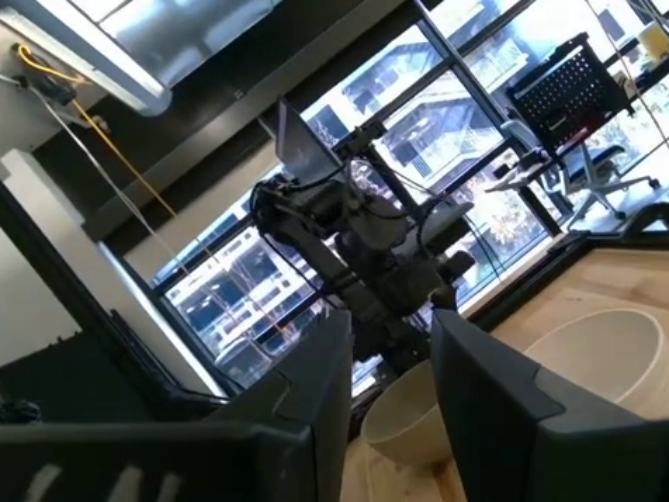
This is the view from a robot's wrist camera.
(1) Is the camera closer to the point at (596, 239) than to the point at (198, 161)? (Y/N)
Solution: Y
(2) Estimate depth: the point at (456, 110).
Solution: Looks like 3.7 metres.
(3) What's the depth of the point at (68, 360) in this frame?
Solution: About 3.2 metres.
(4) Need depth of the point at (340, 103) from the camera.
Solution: The camera is 3.8 metres from the point at (340, 103).
